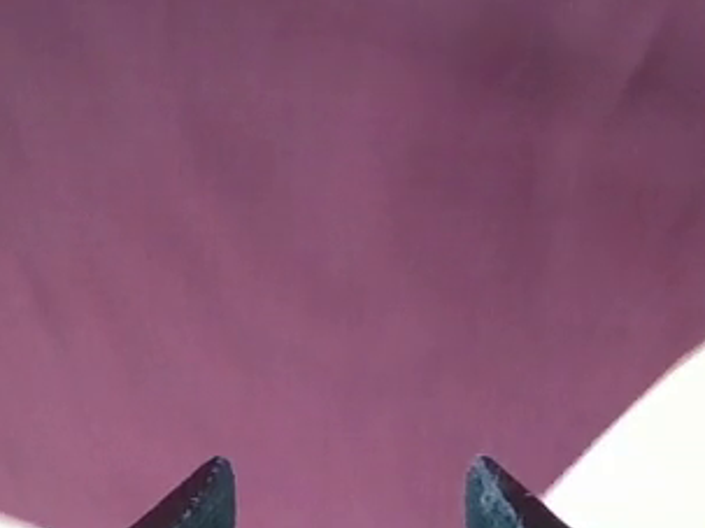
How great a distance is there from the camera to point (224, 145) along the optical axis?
18.4 cm

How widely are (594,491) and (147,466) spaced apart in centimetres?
11.5

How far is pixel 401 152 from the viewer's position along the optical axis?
0.180 metres

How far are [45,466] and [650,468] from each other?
0.511ft

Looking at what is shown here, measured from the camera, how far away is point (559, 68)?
0.169 metres

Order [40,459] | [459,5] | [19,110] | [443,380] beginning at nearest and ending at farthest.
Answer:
[459,5] → [19,110] → [443,380] → [40,459]

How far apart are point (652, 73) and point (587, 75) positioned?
0.012 meters

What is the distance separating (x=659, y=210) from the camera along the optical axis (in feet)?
0.592

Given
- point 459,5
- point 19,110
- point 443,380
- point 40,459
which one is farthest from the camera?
point 40,459

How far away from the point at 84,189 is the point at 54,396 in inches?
2.37

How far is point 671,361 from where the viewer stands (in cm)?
19.7

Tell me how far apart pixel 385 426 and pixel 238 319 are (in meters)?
0.044

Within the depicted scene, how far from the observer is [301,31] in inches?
6.71

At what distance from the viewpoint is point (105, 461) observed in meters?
0.233

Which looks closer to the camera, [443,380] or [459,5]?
[459,5]

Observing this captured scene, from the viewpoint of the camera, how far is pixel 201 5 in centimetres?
17.1

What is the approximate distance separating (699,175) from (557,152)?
0.028m

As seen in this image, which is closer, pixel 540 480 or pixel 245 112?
pixel 245 112

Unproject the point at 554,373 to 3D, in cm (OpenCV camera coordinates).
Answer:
(4.6, 2.5, 20.1)

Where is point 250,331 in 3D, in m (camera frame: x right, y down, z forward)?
(-0.023, 0.016, 0.208)

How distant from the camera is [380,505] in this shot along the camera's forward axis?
0.753 ft

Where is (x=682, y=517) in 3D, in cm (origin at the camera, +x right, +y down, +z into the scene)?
(8.3, 6.3, 21.9)

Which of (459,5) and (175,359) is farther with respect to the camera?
(175,359)
